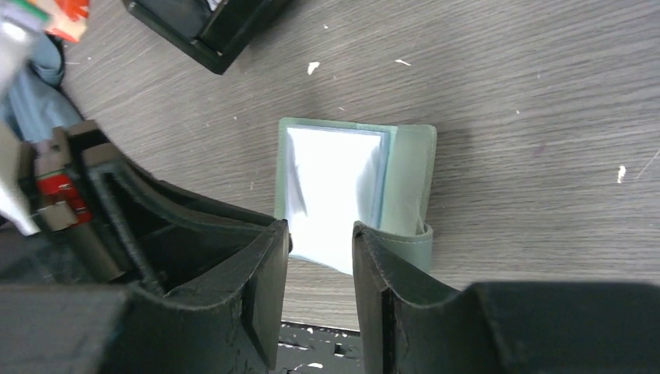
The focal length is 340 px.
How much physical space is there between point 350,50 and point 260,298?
0.178m

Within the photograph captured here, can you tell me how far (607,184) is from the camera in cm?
15.9

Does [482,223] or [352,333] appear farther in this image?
[352,333]

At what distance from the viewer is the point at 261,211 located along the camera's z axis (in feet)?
0.904

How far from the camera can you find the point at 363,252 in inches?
4.30

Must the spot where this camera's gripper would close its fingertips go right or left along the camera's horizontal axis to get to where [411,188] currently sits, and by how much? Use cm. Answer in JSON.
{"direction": "right", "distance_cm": 5.4}

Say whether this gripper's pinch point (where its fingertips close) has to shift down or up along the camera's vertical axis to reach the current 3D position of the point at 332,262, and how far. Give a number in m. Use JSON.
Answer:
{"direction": "down", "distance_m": 0.033}

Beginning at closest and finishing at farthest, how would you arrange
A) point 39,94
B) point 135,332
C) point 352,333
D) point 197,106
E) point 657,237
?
1. point 135,332
2. point 657,237
3. point 352,333
4. point 197,106
5. point 39,94

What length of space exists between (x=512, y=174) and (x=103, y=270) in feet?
0.645

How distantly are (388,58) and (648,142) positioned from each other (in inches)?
5.29

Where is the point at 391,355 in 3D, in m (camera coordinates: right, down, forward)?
(0.013, 0.033, 0.068)

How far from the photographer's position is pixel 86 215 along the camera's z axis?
0.393ft

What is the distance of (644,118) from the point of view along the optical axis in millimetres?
149

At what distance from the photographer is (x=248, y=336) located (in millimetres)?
77

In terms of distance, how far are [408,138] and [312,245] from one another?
4.03 inches

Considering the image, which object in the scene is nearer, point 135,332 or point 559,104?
point 135,332

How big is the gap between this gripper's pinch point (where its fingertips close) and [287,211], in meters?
0.107

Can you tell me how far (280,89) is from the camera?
0.250m

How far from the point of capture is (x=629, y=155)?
0.504ft

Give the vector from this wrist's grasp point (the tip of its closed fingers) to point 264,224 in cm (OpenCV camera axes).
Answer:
(-3.5, 0.3, 6.0)

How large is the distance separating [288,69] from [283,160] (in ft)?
0.215

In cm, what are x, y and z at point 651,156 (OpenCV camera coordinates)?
(14.6, -1.6, 15.0)

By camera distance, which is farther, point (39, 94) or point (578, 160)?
point (39, 94)

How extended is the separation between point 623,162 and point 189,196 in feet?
0.701

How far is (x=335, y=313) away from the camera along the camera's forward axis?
25.0cm

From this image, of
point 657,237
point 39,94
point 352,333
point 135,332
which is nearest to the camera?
point 135,332

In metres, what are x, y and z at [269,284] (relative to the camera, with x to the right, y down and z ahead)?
(-0.018, 0.029, 0.106)
